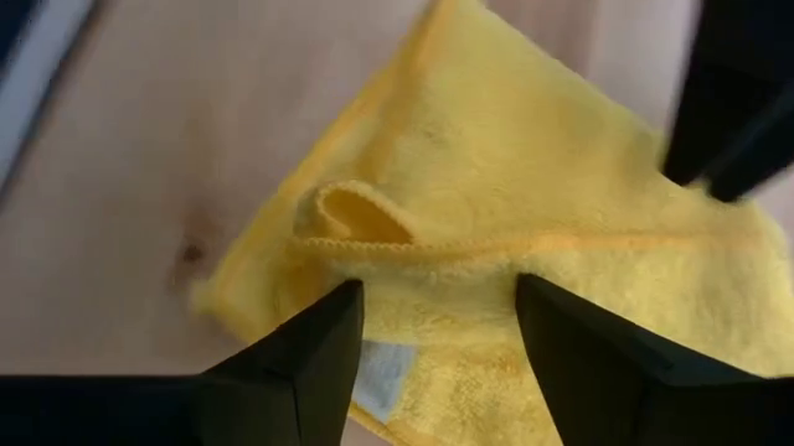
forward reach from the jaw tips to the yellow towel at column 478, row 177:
3.0 cm
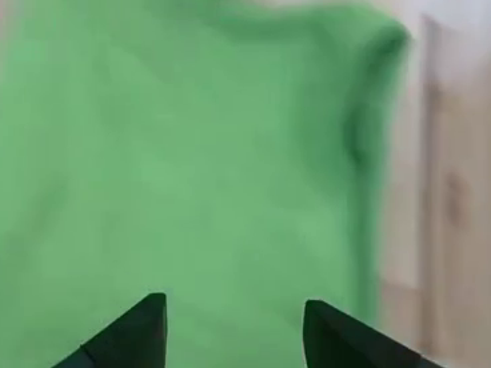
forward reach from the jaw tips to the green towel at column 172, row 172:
8.6 cm
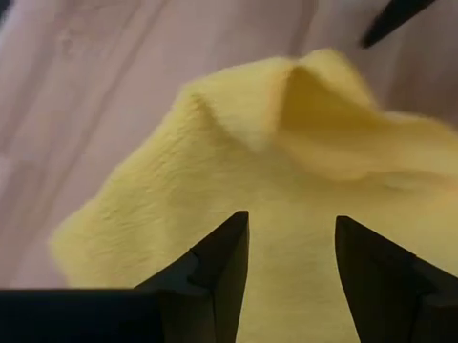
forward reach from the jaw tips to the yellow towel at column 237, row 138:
3.2 cm
